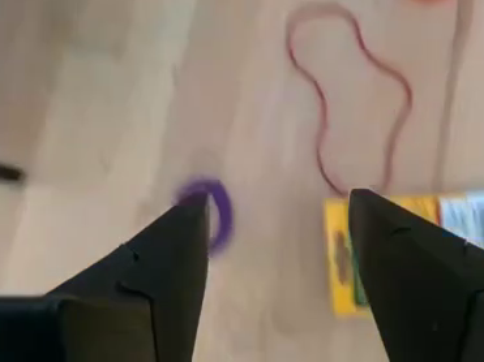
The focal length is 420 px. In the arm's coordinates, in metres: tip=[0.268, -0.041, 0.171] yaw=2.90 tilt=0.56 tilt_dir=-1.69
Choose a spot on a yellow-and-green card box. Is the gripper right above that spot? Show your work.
Yellow-and-green card box: at (472, 212)
Spot straight below the gripper: (274, 215)
Offset right in the picture ≈ 0.124 m
Offset up in the picture ≈ 0.001 m
Picture right, in the arm's axes = (cos(yaw), sin(yaw)) = (cos(2.90), sin(2.90)) = (-0.971, 0.239)
Picture up, in the arm's axes = (-sin(yaw), cos(yaw)) = (-0.239, -0.971)
Move = offset right × picture right + offset up × picture up = 0.124 × (-0.971, 0.239) + 0.001 × (-0.239, -0.971) = (-0.121, 0.029) m
Target = tip + move = (0.268, -0.041) + (-0.121, 0.029) = (0.147, -0.012) m
Distance to move = √((-0.121)² + 0.029²) = 0.124 m
Lined up (within 0.02 m)? 0.124 ≥ 0.02, so no
